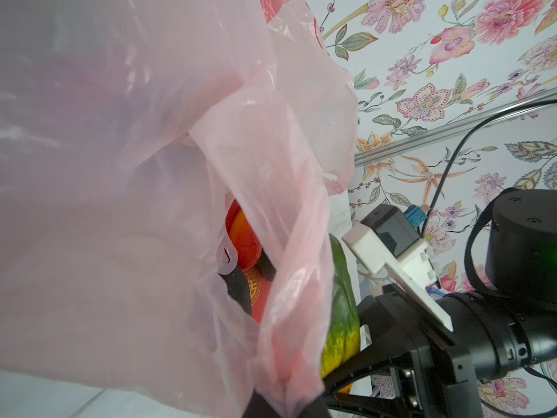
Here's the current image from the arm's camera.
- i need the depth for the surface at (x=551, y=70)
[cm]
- roughly 59.9 cm
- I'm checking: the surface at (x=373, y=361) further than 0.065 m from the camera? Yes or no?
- yes
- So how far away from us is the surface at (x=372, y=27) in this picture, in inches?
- roughly 20.7 in
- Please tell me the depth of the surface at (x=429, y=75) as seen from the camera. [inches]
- roughly 24.8 in
